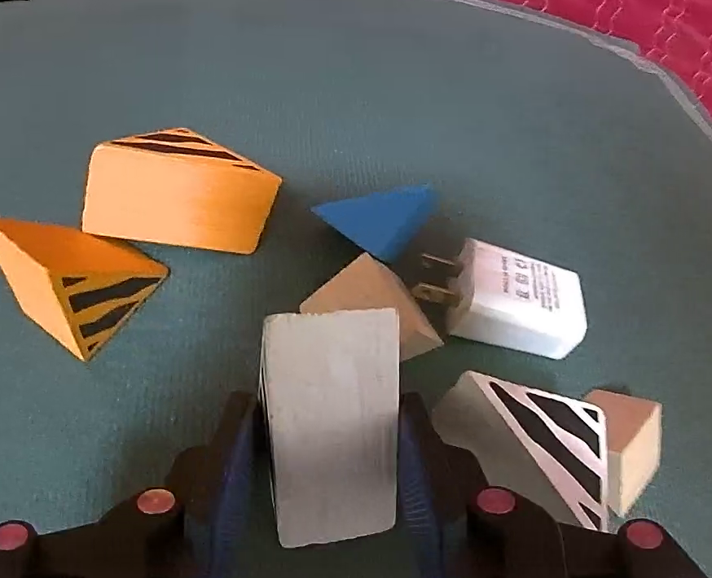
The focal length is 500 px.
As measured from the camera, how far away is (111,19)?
10.21 inches

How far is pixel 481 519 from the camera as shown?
0.247 feet

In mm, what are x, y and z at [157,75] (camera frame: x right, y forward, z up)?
(-101, 226, 109)

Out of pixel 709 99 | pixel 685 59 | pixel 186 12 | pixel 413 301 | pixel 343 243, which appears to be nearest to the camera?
pixel 413 301

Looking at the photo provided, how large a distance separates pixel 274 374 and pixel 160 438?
1.71 inches

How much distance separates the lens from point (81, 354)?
12.4 centimetres

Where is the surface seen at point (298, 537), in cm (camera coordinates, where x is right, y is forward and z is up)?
(-1.3, 11.2, -6.1)

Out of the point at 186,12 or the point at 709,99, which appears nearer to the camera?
the point at 186,12

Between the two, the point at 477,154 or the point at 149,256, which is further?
the point at 477,154

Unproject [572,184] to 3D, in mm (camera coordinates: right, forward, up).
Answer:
(116, 246, 55)

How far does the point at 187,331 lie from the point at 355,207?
0.063 m

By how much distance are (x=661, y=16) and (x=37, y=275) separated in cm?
67.3

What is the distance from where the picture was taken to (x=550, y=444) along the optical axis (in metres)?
0.113

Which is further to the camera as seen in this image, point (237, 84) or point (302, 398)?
point (237, 84)

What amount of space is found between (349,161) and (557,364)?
119mm

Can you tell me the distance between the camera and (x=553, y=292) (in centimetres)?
15.8

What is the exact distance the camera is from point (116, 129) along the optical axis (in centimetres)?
19.4

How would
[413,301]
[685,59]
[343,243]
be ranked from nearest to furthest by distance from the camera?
[413,301] < [343,243] < [685,59]

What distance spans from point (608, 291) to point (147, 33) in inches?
11.20

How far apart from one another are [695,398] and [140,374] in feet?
0.688

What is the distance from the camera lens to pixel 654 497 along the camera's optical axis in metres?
0.142

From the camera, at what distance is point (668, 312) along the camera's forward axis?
0.202 metres

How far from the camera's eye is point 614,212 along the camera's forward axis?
240 millimetres
